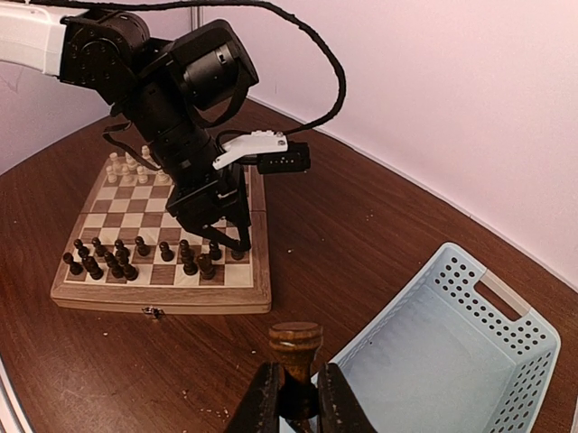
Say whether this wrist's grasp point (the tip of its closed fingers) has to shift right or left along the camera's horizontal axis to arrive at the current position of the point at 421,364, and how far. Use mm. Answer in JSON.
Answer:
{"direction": "right", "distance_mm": 152}

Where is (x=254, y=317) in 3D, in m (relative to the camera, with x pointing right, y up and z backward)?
(-0.046, -0.123, -0.346)

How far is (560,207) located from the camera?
404 millimetres

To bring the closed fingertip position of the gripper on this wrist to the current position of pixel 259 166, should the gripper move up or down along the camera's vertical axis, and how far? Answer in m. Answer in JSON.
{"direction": "up", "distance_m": 0.101}

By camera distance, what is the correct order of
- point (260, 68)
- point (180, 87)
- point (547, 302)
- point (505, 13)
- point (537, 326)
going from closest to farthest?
point (180, 87) < point (537, 326) < point (505, 13) < point (547, 302) < point (260, 68)

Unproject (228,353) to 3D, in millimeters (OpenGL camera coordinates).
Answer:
(-73, -155, -313)

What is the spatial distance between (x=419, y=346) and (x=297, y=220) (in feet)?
0.821

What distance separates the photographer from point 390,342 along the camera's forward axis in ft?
1.102

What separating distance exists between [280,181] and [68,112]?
0.550m

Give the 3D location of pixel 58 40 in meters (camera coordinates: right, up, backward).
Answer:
(-0.186, 0.138, -0.165)

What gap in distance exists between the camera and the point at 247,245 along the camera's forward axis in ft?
1.116

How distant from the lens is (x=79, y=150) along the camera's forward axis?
536 millimetres

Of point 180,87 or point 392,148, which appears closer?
point 180,87

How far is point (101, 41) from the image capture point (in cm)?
17.7

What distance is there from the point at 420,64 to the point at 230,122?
1.336 ft

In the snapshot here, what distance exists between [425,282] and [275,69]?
0.569m

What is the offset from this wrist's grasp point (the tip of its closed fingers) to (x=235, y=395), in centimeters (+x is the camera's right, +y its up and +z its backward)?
(-6.3, -13.6, -18.7)

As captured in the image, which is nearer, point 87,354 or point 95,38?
point 95,38

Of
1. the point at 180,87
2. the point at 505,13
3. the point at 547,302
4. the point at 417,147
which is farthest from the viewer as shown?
the point at 417,147

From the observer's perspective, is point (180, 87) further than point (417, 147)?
No

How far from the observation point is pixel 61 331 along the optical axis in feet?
0.945

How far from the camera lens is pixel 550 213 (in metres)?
0.423

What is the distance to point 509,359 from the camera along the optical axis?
12.34 inches

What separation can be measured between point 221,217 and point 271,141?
3.49 inches

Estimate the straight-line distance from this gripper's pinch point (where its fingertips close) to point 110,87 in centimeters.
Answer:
24.7

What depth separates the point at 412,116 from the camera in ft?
1.737

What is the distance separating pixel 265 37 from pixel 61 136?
0.548m
